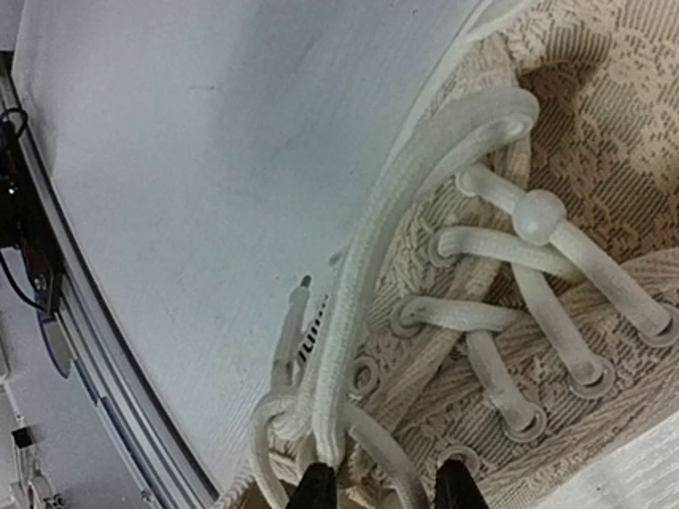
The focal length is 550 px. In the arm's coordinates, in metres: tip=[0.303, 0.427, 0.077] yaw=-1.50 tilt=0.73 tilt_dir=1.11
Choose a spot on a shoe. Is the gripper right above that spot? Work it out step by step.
Shoe: at (633, 151)
Going straight down, the gripper lands at: (407, 473)
Offset right in the picture: about 0.027 m
Offset up in the picture: about 0.060 m
Picture right, in the arm's axes = (cos(yaw), sin(yaw)) = (cos(-1.50), sin(-1.50)) = (0.071, -0.997)
Picture up, in the arm's axes = (-sin(yaw), cos(yaw)) = (0.997, 0.071)
Move = offset right * picture right + offset up * picture up = 0.027 * (0.071, -0.997) + 0.060 * (0.997, 0.071) = (0.062, -0.023) m
Target = tip + move = (0.303, 0.427) + (0.062, -0.023) = (0.365, 0.404) m
Distance to move = sqrt(0.062^2 + (-0.023)^2) = 0.066 m
Lined up (within 0.02 m)? 0.066 >= 0.02, so no
